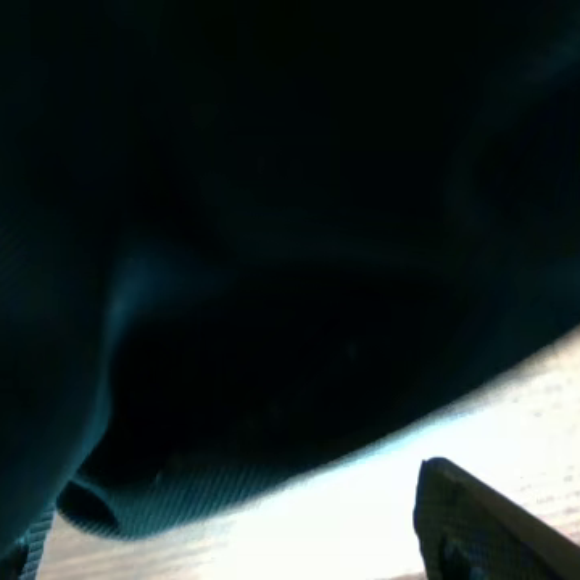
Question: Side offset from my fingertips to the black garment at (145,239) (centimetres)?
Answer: Probably 1.3cm to the left.

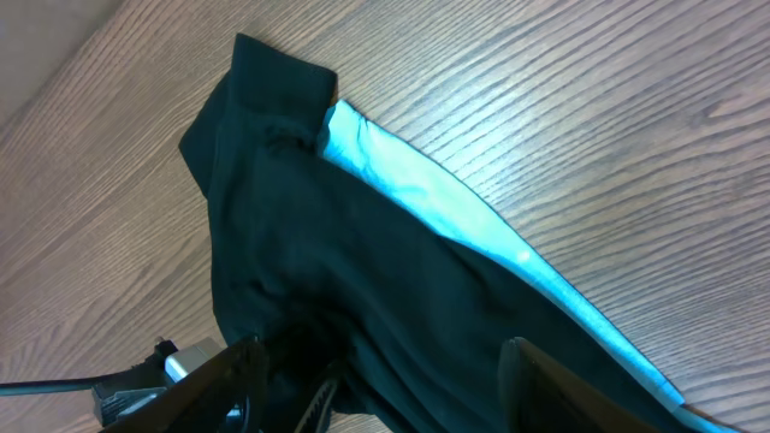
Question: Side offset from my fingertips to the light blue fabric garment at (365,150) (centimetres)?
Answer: Probably 1.6cm to the left.

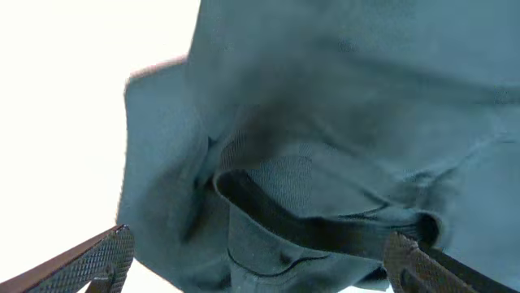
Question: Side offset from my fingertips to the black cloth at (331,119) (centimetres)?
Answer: Probably 4.8cm to the right.

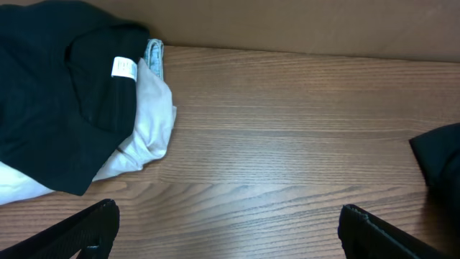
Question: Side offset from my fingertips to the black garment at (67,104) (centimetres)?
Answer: Probably 19.5cm to the left.

